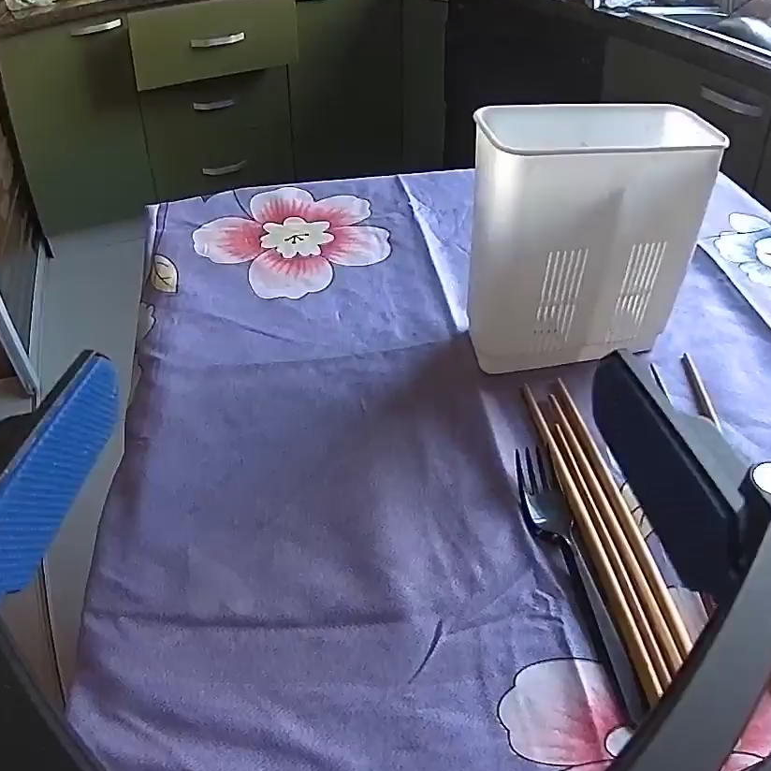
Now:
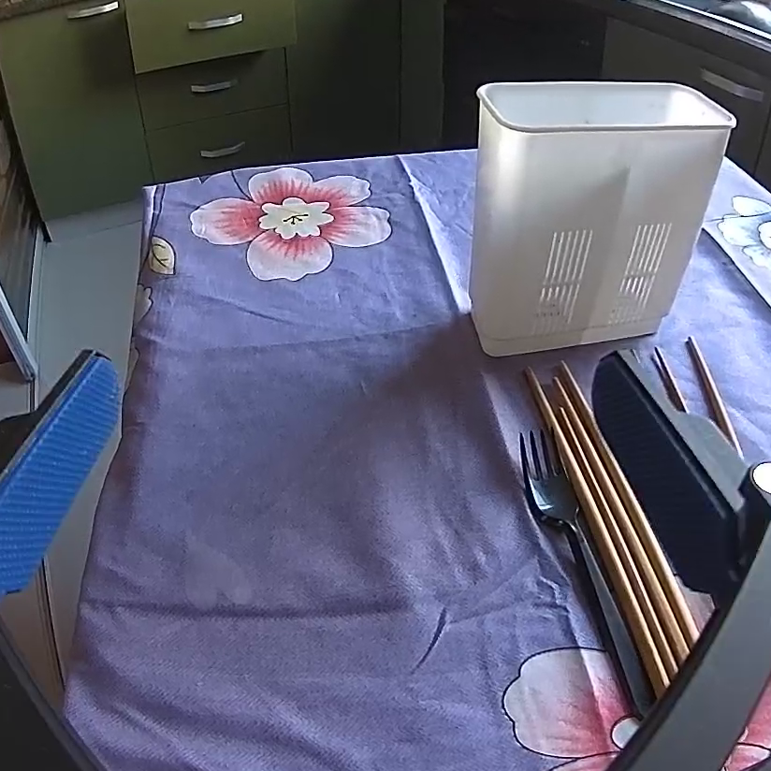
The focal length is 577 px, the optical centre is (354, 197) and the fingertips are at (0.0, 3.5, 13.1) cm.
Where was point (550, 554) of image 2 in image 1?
[545, 567]
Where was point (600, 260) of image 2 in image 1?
[595, 279]
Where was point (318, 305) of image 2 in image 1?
[319, 323]
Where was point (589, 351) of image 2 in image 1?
[586, 366]
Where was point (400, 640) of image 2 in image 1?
[398, 650]
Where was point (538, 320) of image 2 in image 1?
[535, 338]
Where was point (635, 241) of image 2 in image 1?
[631, 260]
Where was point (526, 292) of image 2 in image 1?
[523, 311]
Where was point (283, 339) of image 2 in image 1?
[284, 357]
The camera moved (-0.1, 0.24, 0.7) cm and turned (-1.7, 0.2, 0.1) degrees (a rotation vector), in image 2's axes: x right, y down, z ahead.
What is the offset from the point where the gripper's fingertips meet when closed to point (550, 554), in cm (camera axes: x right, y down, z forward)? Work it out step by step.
In image 1: (545, 567)
Lens distortion: too large to triangulate
Depth ≈ 22.6 cm
Right of the camera ≈ 9.4 cm
Down from the camera ≈ 17.0 cm
Offset = (right, down, depth) − fingertips = (9.4, 17.0, 22.6) − (0.0, 3.5, 13.1) = (9.4, 13.5, 9.5) cm
Between the fingers? no
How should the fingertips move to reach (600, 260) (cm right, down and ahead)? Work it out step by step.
In image 1: (595, 279)
Lens distortion: too large to triangulate
Depth ≈ 30.6 cm
Right of the camera ≈ 14.0 cm
Down from the camera ≈ 3.6 cm
Offset = (right, down, depth) − fingertips = (14.0, 3.6, 30.6) − (0.0, 3.5, 13.1) = (14.0, 0.1, 17.5) cm
Between the fingers? no
